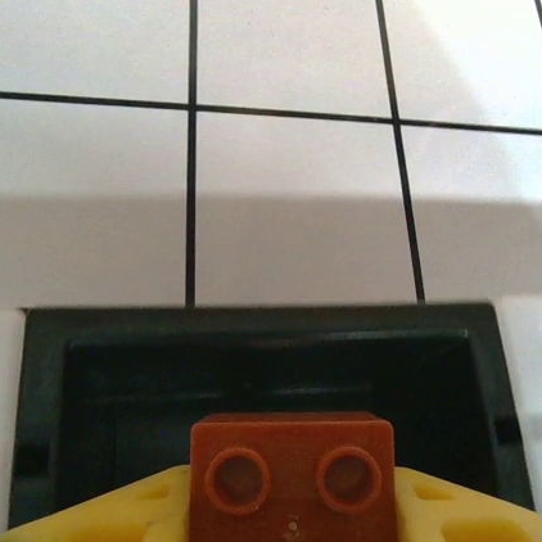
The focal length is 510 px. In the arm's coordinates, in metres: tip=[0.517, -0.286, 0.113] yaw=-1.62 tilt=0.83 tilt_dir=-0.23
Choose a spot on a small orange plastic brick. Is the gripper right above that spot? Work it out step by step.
Small orange plastic brick: at (292, 523)
Spot straight below the gripper: (287, 493)
Error right in the image ~ -0.004 m
Error up in the image ~ -0.004 m
Image right, in the arm's axes = (cos(yaw), sin(yaw)) = (cos(-1.62), sin(-1.62)) = (-0.049, -0.999)
Image up, in the arm's axes = (-sin(yaw), cos(yaw)) = (0.999, -0.049)
Move = error right * image right + error up * image up = -0.004 * (-0.049, -0.999) + (-0.004) * (0.999, -0.049) = (-0.004, 0.004) m
Goal = tip + move = (0.517, -0.286) + (-0.004, 0.004) = (0.513, -0.282) m
Distance to move = sqrt((-0.004)**2 + 0.004**2) = 0.006 m
Lined up (within 0.02 m)? 0.006 < 0.02, so yes
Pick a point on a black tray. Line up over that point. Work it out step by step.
Black tray: at (118, 383)
Spot straight below the gripper: (287, 493)
Error right in the image ~ -0.038 m
Error up in the image ~ 0.029 m
Image right, in the arm's axes = (cos(yaw), sin(yaw)) = (cos(-1.62), sin(-1.62)) = (-0.049, -0.999)
Image up, in the arm's axes = (-sin(yaw), cos(yaw)) = (0.999, -0.049)
Move = error right * image right + error up * image up = -0.038 * (-0.049, -0.999) + 0.029 * (0.999, -0.049) = (0.031, 0.037) m
Goal = tip + move = (0.517, -0.286) + (0.031, 0.037) = (0.548, -0.249) m
Distance to move = sqrt(0.031**2 + 0.037**2) = 0.048 m
Lined up before moving (within 0.02 m)? 0.048 >= 0.02, so no
